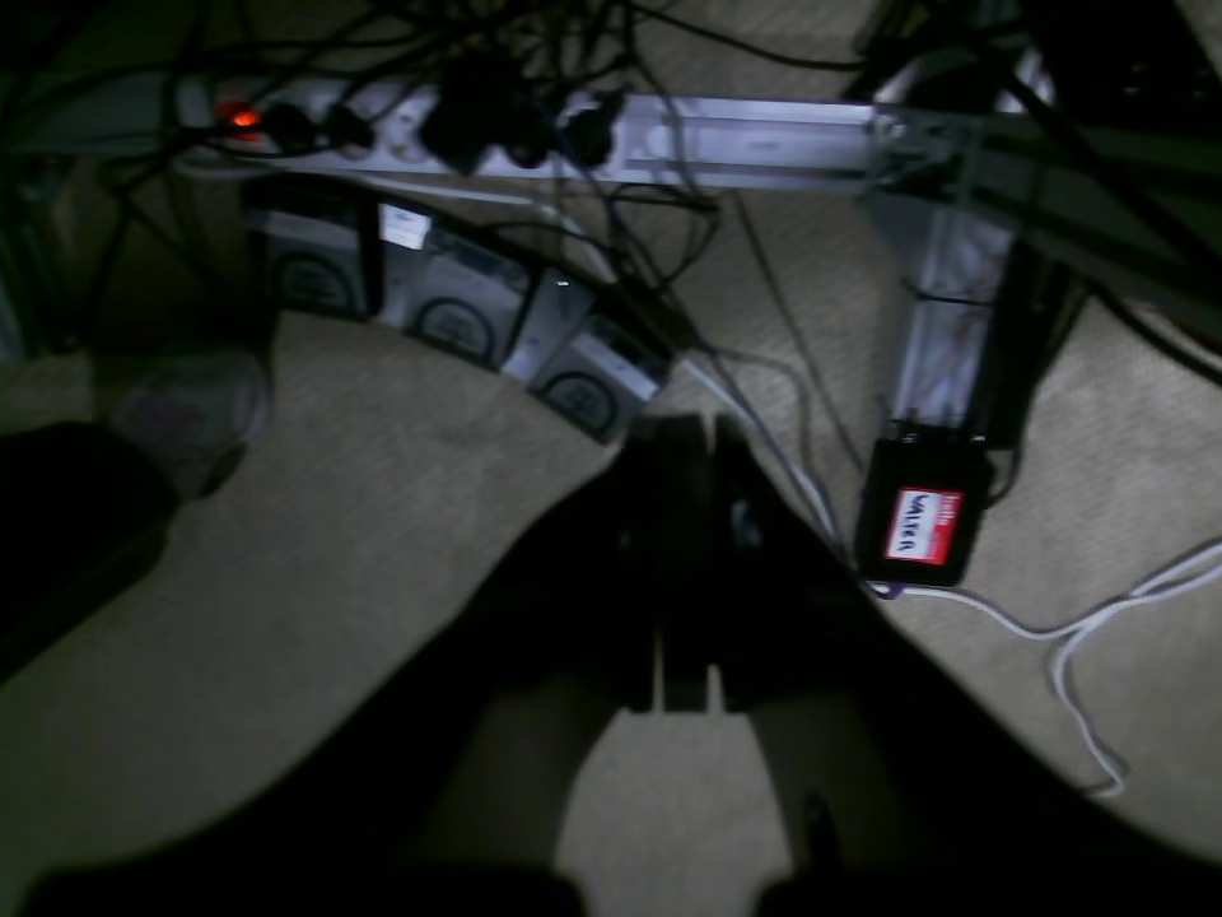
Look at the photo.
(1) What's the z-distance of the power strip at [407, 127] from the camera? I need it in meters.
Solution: 0.458 meters
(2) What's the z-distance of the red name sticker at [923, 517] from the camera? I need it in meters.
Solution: 0.598 meters
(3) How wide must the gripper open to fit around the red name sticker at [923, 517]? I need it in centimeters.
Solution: 5.6 centimeters
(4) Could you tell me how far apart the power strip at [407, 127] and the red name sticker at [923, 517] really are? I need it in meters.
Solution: 0.496 meters
